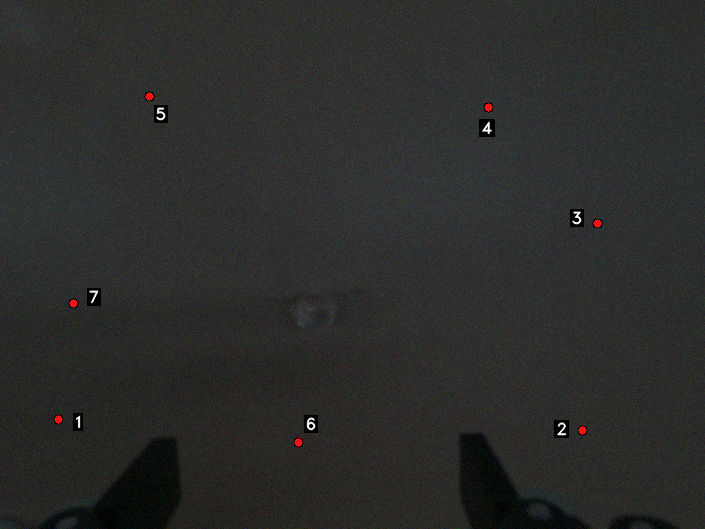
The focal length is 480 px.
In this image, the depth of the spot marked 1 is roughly 26 inches.
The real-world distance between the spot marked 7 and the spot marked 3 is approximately 29 inches.
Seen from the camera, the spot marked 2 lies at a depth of 26 inches.
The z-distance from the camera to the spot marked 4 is 25 inches.
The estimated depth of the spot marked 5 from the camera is 25 inches.
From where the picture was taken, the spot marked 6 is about 26 inches away.
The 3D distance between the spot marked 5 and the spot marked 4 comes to 18 inches.
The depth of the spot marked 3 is 26 inches.
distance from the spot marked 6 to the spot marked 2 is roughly 16 inches
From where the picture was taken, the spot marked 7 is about 26 inches away.
